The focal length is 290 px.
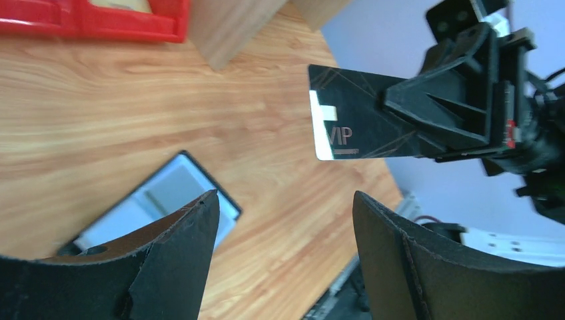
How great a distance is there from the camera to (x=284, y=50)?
0.582 meters

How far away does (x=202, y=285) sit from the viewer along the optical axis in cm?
12.0

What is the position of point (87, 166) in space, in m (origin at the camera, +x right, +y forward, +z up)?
(-0.182, 0.259, -0.003)

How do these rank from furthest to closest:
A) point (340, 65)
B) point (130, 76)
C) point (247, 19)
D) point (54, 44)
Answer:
1. point (340, 65)
2. point (247, 19)
3. point (130, 76)
4. point (54, 44)

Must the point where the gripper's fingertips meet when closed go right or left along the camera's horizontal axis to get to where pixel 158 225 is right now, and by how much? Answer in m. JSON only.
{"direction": "left", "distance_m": 0.041}

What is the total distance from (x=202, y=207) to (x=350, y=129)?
9.2cm

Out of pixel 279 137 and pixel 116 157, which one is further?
pixel 279 137

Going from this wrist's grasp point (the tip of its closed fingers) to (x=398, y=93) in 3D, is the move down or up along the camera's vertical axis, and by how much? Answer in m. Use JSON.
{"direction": "up", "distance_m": 0.060}

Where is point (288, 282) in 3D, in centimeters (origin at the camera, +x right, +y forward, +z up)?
(0.1, 37.2, -15.5)

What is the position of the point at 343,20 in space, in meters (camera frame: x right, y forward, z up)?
(0.150, 0.771, 0.384)

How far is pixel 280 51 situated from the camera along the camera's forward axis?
569 mm

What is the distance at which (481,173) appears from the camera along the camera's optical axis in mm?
672

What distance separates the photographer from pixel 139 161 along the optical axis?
294 millimetres

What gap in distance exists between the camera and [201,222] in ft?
0.378

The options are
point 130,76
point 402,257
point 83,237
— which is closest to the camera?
point 402,257

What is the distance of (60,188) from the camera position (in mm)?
239

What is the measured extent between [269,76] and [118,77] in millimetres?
259

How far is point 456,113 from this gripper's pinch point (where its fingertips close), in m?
0.139

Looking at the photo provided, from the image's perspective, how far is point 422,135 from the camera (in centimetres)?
19.7

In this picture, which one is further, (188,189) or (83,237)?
(188,189)

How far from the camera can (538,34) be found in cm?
55.7

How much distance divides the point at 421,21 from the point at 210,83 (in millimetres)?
544

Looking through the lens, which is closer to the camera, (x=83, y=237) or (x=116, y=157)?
(x=83, y=237)

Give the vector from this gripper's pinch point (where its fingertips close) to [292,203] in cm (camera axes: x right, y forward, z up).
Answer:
(0.8, 28.3, -4.2)

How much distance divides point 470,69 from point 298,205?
292 millimetres

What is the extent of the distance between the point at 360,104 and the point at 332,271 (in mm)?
334
